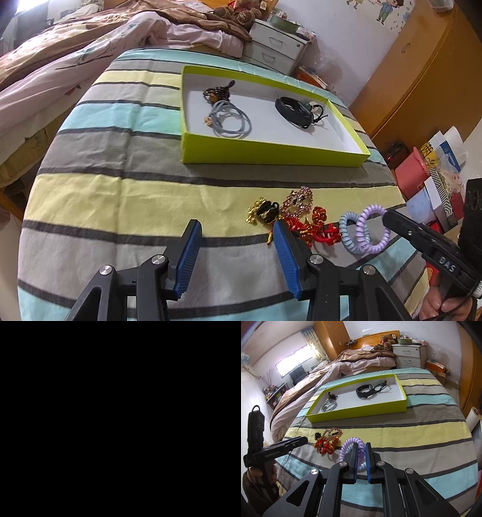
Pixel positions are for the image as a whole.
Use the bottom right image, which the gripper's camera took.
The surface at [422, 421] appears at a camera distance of 6.3 inches.
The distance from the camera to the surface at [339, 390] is 13.2 inches.
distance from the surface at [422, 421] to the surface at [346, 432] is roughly 6.6 inches
